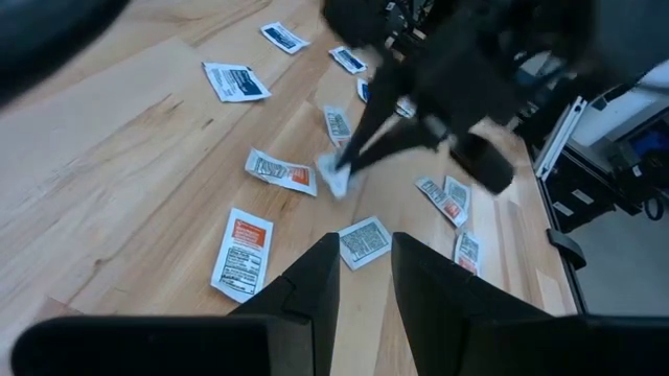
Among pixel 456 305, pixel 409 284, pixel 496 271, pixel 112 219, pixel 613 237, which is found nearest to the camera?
pixel 456 305

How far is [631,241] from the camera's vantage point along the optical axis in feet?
9.303

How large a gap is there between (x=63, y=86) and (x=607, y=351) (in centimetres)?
29.5

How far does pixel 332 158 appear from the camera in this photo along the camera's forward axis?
298mm

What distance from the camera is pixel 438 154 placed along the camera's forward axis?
0.421 meters

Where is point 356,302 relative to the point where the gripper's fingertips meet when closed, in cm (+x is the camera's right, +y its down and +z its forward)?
(0.4, 5.7, 12.3)

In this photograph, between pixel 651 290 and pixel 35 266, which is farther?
pixel 651 290

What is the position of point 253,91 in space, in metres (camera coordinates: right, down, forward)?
(-0.077, -0.093, 0.314)

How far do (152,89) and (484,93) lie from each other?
0.240m

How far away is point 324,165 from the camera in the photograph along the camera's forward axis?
297 millimetres

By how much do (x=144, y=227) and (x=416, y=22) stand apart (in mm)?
568

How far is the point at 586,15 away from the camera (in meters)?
0.171

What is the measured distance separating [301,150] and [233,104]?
2.79 inches

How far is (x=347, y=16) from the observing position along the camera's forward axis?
220mm

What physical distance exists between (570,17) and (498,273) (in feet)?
0.759

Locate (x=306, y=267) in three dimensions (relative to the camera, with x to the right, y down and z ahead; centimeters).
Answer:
(-0.7, 1.8, 7.8)

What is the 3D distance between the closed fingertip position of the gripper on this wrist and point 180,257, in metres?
0.131

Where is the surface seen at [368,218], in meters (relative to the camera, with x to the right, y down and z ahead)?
(0.027, 0.023, 0.289)

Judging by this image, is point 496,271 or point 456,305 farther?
point 496,271

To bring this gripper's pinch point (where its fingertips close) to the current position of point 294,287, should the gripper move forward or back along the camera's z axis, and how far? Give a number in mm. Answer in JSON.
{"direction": "back", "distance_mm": 41}

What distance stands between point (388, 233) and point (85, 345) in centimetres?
26.5

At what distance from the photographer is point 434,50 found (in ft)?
0.748

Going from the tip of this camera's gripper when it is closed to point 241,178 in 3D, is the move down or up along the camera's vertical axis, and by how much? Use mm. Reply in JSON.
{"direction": "up", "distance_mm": 29}

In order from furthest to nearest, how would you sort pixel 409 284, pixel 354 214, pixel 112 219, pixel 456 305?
pixel 354 214 → pixel 112 219 → pixel 409 284 → pixel 456 305

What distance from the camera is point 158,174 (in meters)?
0.218

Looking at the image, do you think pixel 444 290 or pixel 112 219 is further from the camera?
pixel 112 219

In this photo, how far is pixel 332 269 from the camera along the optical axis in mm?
79
